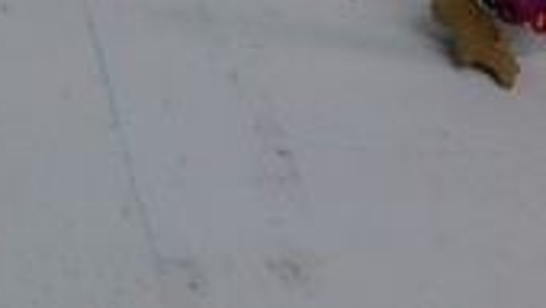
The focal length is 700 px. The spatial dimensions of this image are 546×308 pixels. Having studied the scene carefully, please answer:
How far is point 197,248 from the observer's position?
0.697ft

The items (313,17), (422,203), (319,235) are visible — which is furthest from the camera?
(313,17)

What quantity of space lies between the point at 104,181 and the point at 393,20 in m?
0.20

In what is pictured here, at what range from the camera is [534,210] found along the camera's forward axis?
0.954ft

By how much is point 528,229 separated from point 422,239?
52mm

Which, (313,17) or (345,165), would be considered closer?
(345,165)

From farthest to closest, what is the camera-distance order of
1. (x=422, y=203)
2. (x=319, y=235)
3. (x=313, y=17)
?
(x=313, y=17), (x=422, y=203), (x=319, y=235)

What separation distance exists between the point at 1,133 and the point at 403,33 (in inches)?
8.51

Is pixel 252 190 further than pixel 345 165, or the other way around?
pixel 345 165

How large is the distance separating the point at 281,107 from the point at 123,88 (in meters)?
0.06

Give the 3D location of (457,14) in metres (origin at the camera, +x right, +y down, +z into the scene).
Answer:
(0.089, -0.067, 0.362)

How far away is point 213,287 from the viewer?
0.20 m

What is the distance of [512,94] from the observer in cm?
35.6

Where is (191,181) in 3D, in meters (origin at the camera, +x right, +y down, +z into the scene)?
(-0.028, 0.009, 0.234)

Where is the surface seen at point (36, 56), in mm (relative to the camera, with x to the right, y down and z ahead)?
(-87, -36, 254)

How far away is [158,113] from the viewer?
25.3 centimetres

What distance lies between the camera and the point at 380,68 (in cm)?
33.2

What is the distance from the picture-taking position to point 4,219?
0.20 m

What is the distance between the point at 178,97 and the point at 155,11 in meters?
0.06

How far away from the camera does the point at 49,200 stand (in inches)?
8.11

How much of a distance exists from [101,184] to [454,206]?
0.14m

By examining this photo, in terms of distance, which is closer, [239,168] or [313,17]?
[239,168]

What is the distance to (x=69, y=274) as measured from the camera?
189 millimetres
